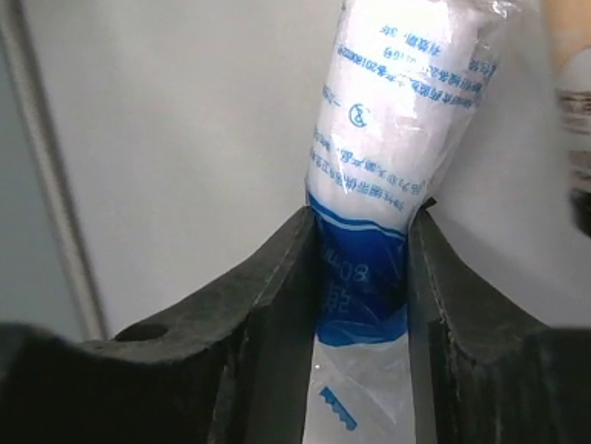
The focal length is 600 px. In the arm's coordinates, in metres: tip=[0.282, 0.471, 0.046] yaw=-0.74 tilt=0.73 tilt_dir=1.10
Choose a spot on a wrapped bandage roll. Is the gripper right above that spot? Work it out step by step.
Wrapped bandage roll: pixel (396, 74)
Spot straight below the gripper: (363, 222)
Gap right in the image ≈ 0.013 m
Gap up in the image ≈ 0.038 m
Image right, in the arm's axes = (cos(yaw), sin(yaw)) = (cos(-0.74), sin(-0.74)) = (0.738, -0.674)
Image up, in the arm's axes = (-sin(yaw), cos(yaw)) = (0.674, 0.738)
Move = gap right * image right + gap up * image up = 0.013 * (0.738, -0.674) + 0.038 * (0.674, 0.738) = (0.035, 0.019) m
Goal = tip + move = (0.282, 0.471) + (0.035, 0.019) = (0.317, 0.490) m
Distance to move = sqrt(0.035^2 + 0.019^2) = 0.040 m
Lined up (within 0.02 m)? 0.040 >= 0.02, so no
